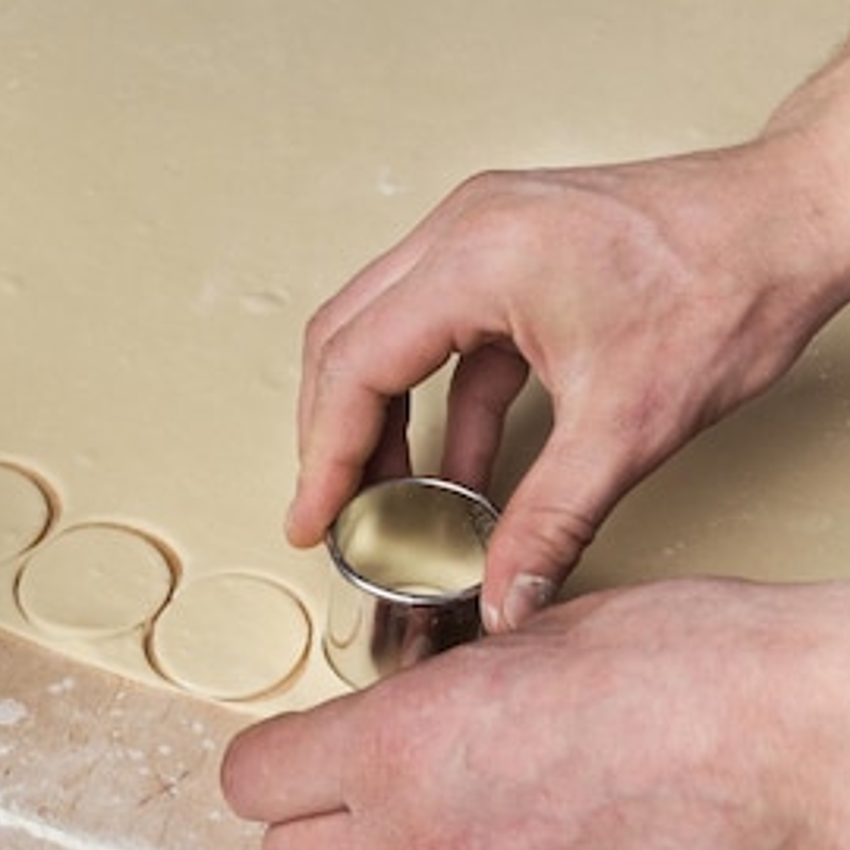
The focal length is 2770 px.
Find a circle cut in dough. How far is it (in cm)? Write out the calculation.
Position in the image: (231, 637)
Opposite edges: (149, 646), (313, 628)
Size in pixels = sqrt((313 - 149)**2 + (646 - 628)**2) = 165 px
Real size ~ 4.9 cm
Depth = focal length * real size / size in pixels = 2770 * 4.9 / 165 = 82.3 cm
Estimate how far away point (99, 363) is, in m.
0.909
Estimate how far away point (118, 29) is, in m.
1.063
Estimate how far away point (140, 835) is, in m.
0.779
